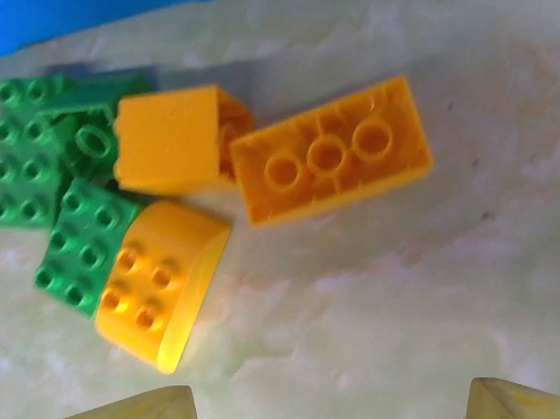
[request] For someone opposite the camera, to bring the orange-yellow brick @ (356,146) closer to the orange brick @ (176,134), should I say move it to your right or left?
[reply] right
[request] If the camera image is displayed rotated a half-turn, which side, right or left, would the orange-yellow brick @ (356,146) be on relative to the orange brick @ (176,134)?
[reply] left
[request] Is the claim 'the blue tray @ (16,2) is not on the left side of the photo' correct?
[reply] no
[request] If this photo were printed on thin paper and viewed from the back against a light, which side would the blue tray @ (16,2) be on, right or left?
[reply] right
